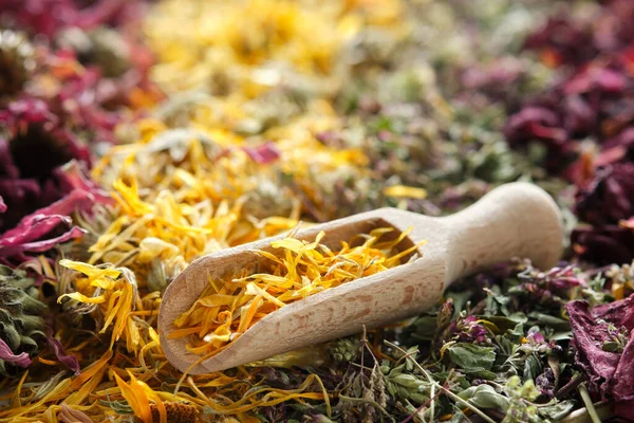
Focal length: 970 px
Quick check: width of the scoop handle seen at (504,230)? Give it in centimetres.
Looks like 1.7 centimetres.
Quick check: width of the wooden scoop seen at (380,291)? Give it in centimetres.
Looks like 2.4 centimetres.
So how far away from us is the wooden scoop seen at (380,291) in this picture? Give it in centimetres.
The camera is 20.7 centimetres from the wooden scoop seen at (380,291).
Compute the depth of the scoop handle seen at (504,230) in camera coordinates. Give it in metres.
I'd say 0.234 metres.
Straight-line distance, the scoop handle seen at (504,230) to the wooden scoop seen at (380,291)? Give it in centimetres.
About 4.3 centimetres.
